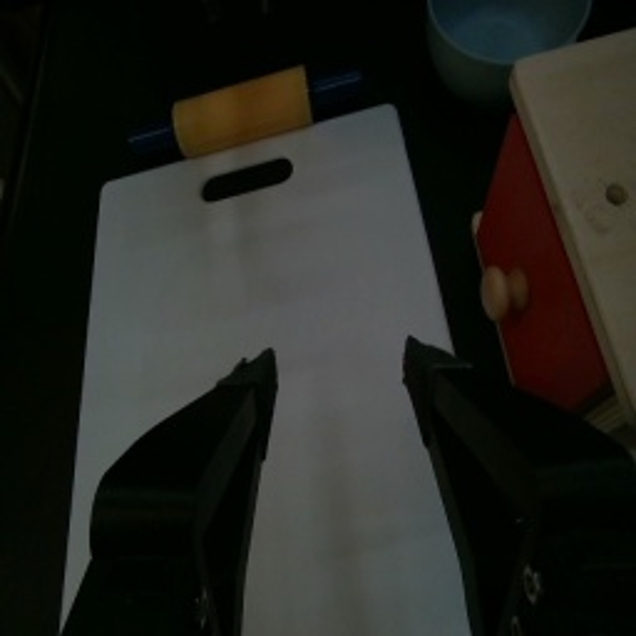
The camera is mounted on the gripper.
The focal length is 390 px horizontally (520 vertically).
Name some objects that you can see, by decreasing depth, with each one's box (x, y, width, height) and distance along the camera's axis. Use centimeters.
1. light blue bowl: [427, 0, 164, 104]; 33.1 cm
2. white cutting board: [65, 107, 405, 529]; 28.8 cm
3. wooden box with red drawer: [475, 30, 161, 415]; 17.5 cm

